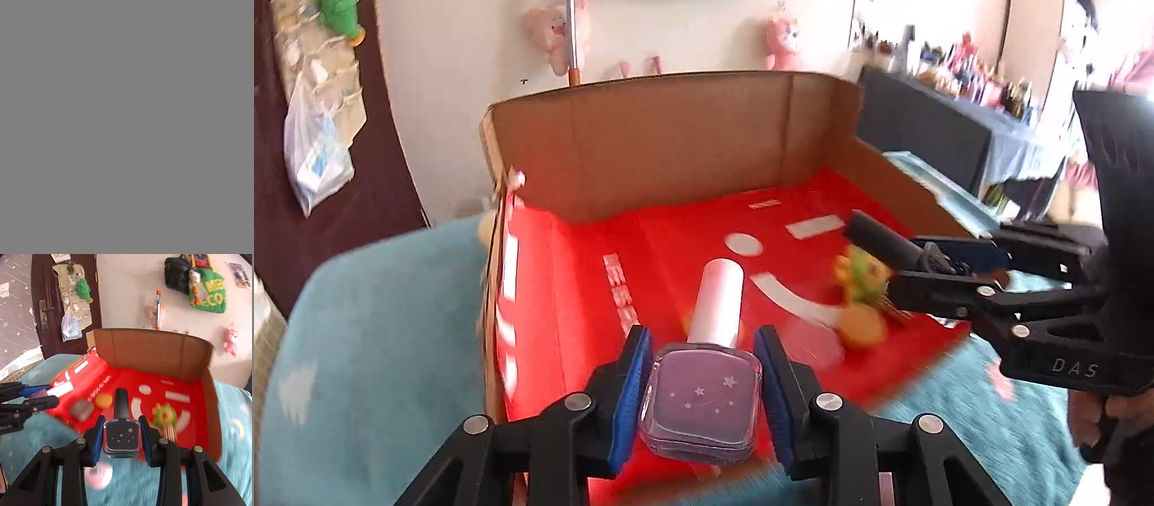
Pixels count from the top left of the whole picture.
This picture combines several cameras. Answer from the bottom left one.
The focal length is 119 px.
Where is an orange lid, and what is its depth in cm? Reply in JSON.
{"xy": [103, 400], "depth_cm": 25.6}
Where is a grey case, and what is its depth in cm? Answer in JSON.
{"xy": [82, 410], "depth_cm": 23.8}
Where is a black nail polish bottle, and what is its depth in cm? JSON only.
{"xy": [122, 437], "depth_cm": 9.3}
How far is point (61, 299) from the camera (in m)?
0.709
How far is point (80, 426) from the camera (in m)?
0.218
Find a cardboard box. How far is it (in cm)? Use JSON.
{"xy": [152, 346], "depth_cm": 30.7}
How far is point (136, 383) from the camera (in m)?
0.325
